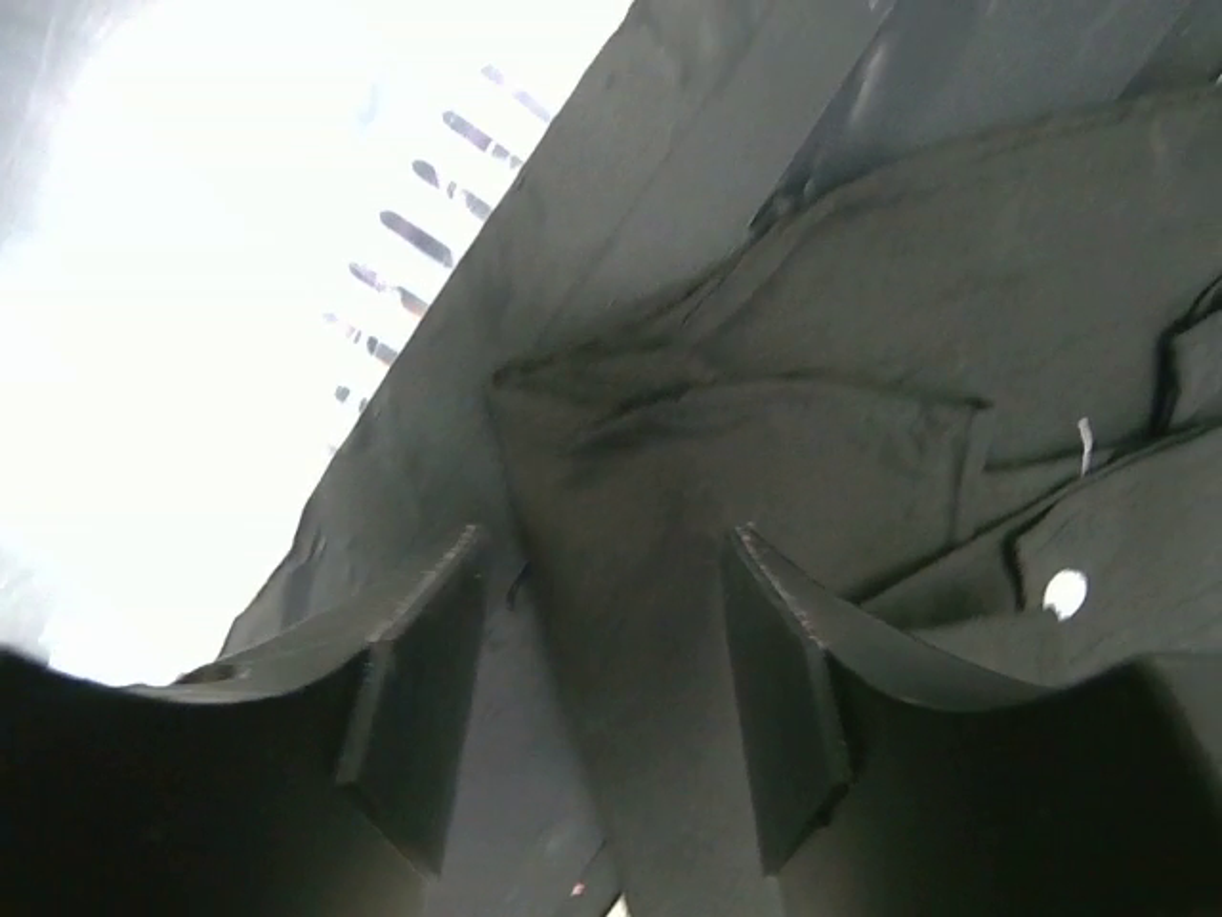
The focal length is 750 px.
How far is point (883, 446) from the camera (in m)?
0.17
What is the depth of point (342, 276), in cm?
13.5
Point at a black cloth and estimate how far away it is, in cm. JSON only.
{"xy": [871, 390], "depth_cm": 16.7}
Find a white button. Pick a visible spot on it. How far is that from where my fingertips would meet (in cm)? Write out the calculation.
Where the fingertips would meet: pixel (599, 548), depth ≈ 14.9 cm
White button: pixel (1066, 587), depth ≈ 19.1 cm
Ahead = object depth - fingertip depth = 19.1 - 14.9 = 4.2 cm
Right of the fingertips ≈ 11.9 cm
Down from the fingertips ≈ 1.5 cm
Straight-line distance = √(ahead² + right² + down²) = √(4.2² + 11.9² + 1.5²) = 12.7 cm
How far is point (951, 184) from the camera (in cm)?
15.9
